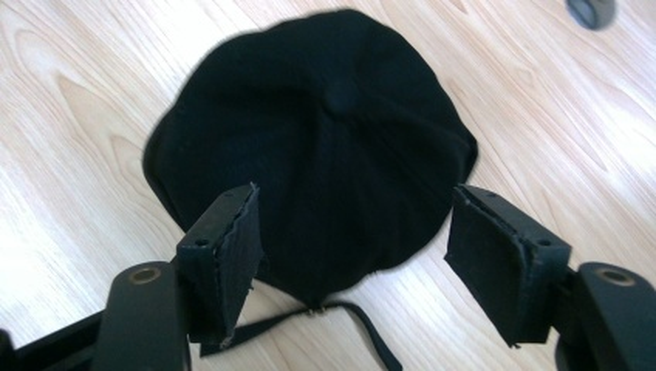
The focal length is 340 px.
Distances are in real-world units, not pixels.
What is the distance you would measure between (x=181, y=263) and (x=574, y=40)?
1.180ft

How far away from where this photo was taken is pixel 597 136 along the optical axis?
0.281 metres

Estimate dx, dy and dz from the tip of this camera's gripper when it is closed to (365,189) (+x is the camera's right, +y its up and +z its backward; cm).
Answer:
(1.6, 0.4, -10.7)

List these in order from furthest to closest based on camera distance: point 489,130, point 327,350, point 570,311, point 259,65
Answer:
1. point 489,130
2. point 327,350
3. point 259,65
4. point 570,311

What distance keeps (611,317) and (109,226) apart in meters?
0.257

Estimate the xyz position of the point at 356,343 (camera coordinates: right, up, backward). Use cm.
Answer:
(2.0, -11.1, -23.5)

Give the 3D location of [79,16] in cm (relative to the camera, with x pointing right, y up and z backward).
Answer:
(-17.8, 12.1, -23.9)

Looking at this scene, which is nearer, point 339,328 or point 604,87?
point 339,328

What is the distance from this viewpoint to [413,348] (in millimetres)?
239

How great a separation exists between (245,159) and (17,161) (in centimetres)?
15.5

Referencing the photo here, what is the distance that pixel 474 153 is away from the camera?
25.8 centimetres

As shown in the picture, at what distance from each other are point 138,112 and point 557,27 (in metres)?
0.348

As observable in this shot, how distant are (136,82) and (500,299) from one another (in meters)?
0.259

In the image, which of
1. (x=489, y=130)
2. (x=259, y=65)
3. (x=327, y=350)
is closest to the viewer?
(x=259, y=65)

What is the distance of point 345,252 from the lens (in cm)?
21.7

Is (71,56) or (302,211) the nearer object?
(302,211)

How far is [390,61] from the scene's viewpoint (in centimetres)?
23.4

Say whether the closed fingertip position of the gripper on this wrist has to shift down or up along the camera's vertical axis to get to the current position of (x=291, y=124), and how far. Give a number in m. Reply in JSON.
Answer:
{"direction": "up", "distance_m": 0.046}

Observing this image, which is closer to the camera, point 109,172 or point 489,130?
point 109,172

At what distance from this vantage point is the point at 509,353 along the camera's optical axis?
0.812 feet

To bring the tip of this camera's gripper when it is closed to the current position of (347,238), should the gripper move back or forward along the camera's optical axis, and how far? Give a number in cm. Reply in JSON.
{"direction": "forward", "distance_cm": 10.4}

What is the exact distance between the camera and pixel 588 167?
0.276 meters

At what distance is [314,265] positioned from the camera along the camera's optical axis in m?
0.215

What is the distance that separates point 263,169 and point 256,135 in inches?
0.87

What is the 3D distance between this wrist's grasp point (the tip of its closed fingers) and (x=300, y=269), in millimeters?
115

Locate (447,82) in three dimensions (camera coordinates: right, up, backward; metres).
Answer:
(0.097, 0.082, -0.269)

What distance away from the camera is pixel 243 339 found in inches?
8.78
